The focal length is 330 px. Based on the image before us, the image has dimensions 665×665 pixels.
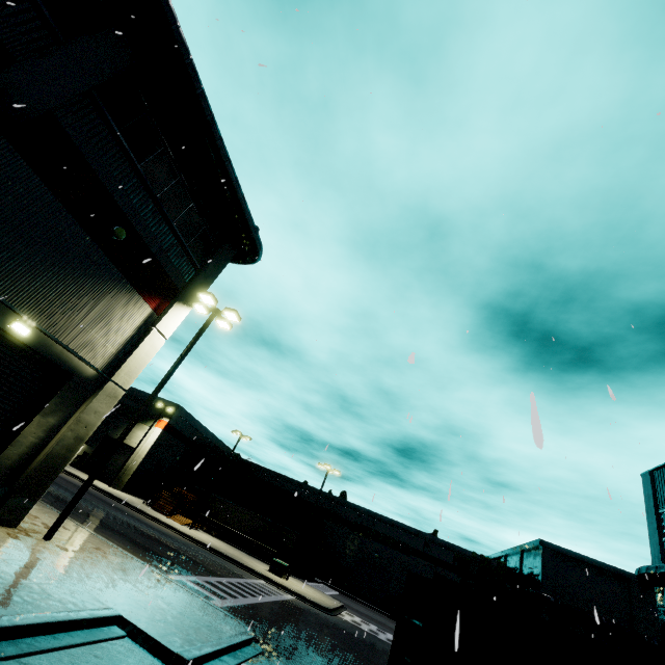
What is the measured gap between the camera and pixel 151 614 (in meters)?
8.68

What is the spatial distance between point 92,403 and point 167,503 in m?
29.0

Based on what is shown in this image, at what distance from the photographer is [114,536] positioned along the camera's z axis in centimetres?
1658

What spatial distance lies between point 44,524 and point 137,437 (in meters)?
32.4

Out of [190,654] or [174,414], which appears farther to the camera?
[174,414]

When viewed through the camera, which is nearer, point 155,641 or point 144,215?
point 155,641

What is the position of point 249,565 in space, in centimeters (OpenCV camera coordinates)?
(-667, 1882, 2683)

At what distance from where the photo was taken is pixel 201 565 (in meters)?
19.5

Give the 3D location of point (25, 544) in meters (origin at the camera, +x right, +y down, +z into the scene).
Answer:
(-8.61, 5.96, 9.32)

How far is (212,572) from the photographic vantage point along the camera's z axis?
63.1ft

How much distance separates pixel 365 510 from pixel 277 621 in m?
40.3

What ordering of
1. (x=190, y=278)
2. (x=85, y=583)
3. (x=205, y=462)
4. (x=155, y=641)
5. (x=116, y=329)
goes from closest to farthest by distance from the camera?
1. (x=155, y=641)
2. (x=85, y=583)
3. (x=116, y=329)
4. (x=190, y=278)
5. (x=205, y=462)

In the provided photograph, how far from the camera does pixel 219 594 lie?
49.4ft

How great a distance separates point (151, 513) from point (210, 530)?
9.77m

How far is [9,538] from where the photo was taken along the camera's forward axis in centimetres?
923

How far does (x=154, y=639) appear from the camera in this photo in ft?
24.6

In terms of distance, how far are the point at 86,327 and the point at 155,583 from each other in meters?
8.98

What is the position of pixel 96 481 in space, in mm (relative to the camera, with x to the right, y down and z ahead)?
(-25016, 15779, 35188)

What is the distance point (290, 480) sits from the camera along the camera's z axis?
56.3m

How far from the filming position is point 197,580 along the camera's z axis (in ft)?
51.8

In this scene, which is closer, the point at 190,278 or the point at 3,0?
the point at 3,0

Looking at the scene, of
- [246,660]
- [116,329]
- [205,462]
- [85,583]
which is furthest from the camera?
[205,462]

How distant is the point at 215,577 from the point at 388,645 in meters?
13.4
